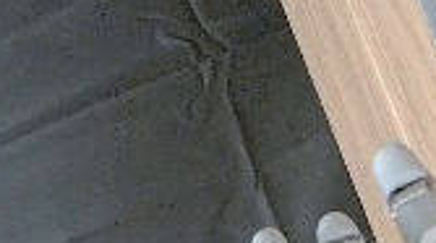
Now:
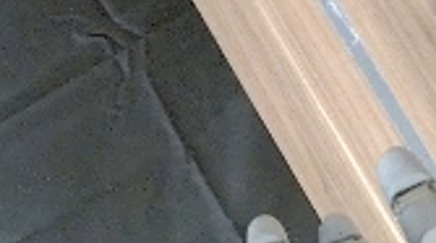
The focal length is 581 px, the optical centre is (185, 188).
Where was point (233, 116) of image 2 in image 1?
[313, 150]
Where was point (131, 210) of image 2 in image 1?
[192, 228]
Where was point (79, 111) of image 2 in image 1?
[153, 115]
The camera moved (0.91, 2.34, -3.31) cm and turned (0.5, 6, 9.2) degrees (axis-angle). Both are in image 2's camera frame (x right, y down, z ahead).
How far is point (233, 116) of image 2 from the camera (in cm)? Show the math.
Same point in image 1: (313, 150)
Lens distortion: small, but non-square pixels can throw off triangulation
Depth by eye ≈ 60.0 cm
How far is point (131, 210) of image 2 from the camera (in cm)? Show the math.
Same point in image 1: (192, 228)
Lens distortion: small
Corrected for the turn = (192, 228) rotated by (-0.5, -6, -9.2) degrees = (138, 236)
Disparity in y = 236 − 210 = 26 px
Pixels from centre = 236 − 188 = 48 px
Depth = (focal length × move down − pixels from centre × move ahead) / disparity = (581 × 2.34 − 48 × (-3.31)) / 26 = (1359.54 − (-158.88)) / 26 = 1518.42 / 26 = 58.4 cm
